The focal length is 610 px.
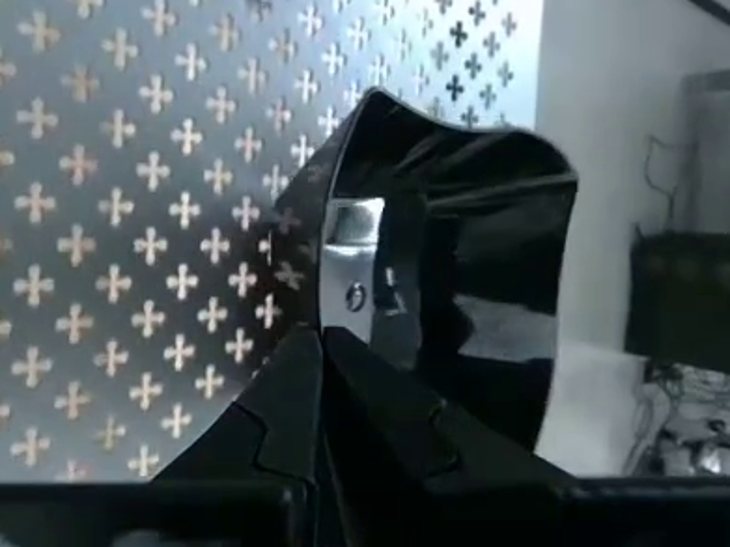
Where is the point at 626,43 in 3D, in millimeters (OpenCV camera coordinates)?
(975, -870, 2427)

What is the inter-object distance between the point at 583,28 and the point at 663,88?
2.150 feet

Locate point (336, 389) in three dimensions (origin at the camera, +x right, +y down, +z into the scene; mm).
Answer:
(-4, 17, 89)

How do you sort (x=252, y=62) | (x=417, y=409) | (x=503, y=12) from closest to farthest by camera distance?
(x=417, y=409), (x=252, y=62), (x=503, y=12)

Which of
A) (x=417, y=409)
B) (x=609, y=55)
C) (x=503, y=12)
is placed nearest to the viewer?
(x=417, y=409)

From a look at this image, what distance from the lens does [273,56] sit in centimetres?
14.2

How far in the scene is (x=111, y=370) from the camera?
0.122 m

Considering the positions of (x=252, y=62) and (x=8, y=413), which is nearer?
(x=8, y=413)

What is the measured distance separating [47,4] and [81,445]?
88mm

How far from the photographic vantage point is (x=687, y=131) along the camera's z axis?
2.869 metres

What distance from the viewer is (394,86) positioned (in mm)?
172

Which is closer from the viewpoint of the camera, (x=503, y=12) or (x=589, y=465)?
(x=503, y=12)

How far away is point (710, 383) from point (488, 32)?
314.3cm

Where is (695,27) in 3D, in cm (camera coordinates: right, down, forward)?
(142.4, -107.6, 283.7)

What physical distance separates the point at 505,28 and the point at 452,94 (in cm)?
3.5

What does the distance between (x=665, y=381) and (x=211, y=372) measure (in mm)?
3061

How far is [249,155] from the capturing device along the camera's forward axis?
14.1 centimetres

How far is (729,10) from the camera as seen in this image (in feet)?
9.973

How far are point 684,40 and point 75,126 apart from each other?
10.331 feet

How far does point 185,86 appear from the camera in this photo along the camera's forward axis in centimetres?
12.7

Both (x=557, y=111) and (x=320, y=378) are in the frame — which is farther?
(x=557, y=111)

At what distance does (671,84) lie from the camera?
271.5 centimetres

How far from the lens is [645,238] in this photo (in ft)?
8.765
